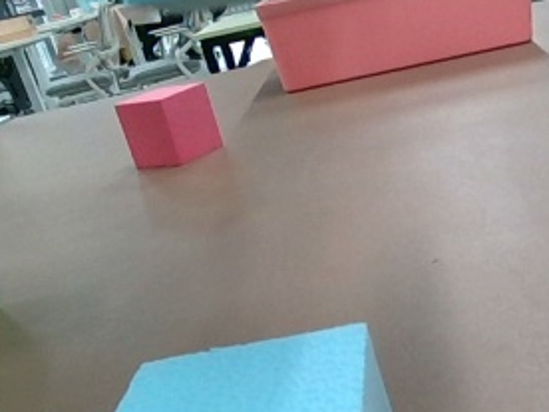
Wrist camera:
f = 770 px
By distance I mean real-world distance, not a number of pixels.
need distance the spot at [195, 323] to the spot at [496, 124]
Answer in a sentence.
It's about 12.7 inches.

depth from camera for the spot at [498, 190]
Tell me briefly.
17.6 inches or so.

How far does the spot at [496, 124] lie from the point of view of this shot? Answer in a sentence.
That's 23.4 inches.

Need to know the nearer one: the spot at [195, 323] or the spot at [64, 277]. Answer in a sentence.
That would be the spot at [195, 323].

